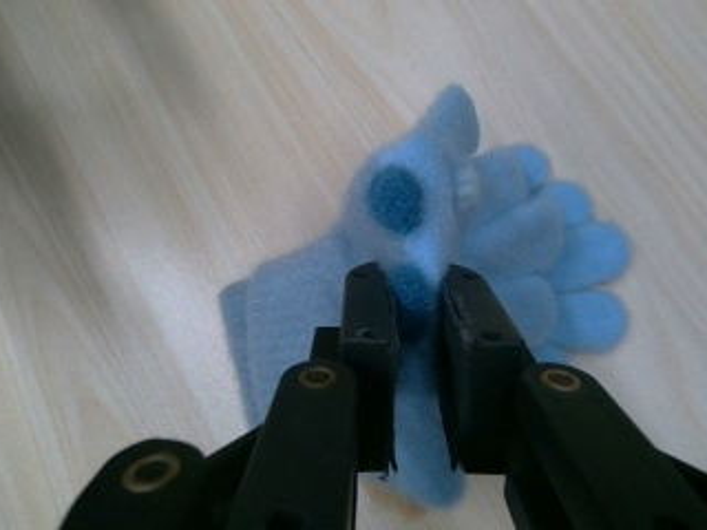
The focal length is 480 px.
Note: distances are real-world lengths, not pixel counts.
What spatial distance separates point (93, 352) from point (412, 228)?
0.15 metres

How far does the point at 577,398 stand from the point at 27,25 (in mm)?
256

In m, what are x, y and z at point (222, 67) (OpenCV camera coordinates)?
(-0.053, -0.080, 0.194)

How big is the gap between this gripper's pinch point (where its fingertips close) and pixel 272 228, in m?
0.08

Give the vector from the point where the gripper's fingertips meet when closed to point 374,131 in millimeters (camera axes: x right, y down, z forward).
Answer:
(-3, -59, 69)

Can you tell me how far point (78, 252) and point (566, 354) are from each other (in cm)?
18.3

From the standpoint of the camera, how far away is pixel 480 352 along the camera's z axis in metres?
0.07

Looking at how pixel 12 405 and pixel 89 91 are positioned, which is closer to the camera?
pixel 12 405

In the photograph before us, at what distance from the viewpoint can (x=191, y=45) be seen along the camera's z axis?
19.8cm

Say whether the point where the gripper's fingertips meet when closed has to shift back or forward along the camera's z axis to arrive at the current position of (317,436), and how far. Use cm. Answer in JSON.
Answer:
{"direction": "back", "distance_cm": 5.6}

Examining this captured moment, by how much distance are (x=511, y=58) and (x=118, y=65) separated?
159mm

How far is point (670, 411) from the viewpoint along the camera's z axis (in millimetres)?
153

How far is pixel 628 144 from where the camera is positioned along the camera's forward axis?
169mm

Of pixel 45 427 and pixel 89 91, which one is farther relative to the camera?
pixel 89 91

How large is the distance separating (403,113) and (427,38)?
0.03m

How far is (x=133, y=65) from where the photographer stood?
0.20 metres

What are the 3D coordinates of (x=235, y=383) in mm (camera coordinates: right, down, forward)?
(-42, 42, 171)

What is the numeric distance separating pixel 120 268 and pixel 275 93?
90 mm

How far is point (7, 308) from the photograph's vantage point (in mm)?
186

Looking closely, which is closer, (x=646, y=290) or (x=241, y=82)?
(x=646, y=290)

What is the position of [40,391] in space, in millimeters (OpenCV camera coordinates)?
(-116, 47, 178)

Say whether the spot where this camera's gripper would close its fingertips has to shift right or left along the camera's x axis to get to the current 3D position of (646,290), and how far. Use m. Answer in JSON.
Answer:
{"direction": "right", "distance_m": 0.089}

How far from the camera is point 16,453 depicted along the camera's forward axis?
0.574 ft

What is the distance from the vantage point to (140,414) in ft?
0.57

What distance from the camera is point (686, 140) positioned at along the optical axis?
0.548 ft
